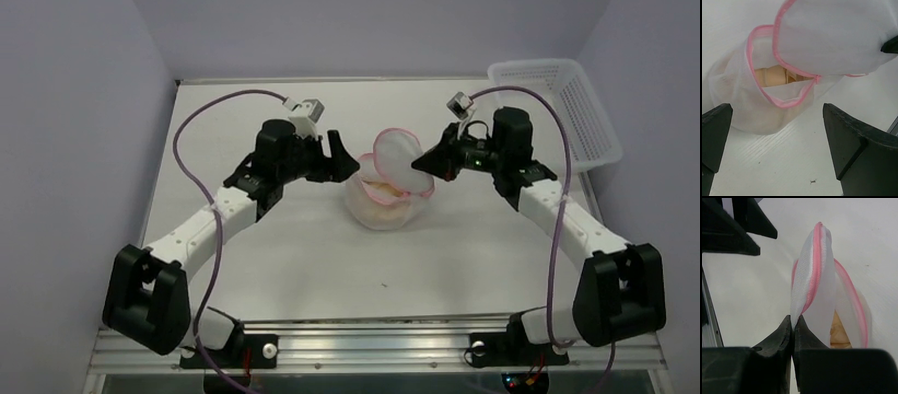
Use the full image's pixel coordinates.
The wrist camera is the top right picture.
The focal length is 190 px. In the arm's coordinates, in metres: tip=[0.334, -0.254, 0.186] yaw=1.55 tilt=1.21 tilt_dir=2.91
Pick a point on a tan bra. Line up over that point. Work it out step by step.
Tan bra: pixel (773, 75)
Spot straight below the gripper: (727, 121)
Offset right in the image: about 0.046 m
Offset up in the image: about 0.062 m
Image right, in the arm's axes = (cos(yaw), sin(yaw)) = (cos(1.55), sin(1.55)) = (0.021, 1.000)
Image up, in the arm's axes = (-sin(yaw), cos(yaw)) = (-1.000, 0.021)
Move = offset right * image right + offset up * image up = 0.046 * (0.021, 1.000) + 0.062 * (-1.000, 0.021) = (-0.061, 0.047) m
Target = tip + move = (0.334, -0.254) + (-0.061, 0.047) = (0.273, -0.207) m
Distance to move = sqrt((-0.061)^2 + 0.047^2) = 0.077 m
Already lined up (within 0.02 m)? 0.077 >= 0.02, so no
